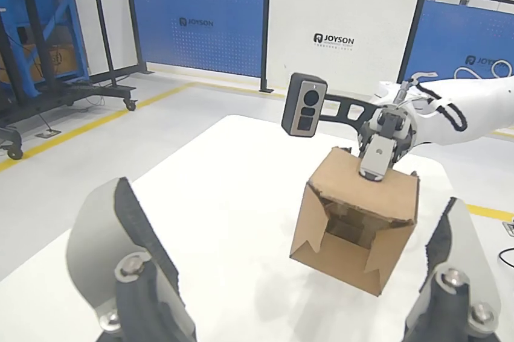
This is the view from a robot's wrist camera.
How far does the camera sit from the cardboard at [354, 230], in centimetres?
23.7
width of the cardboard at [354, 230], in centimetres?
8.0
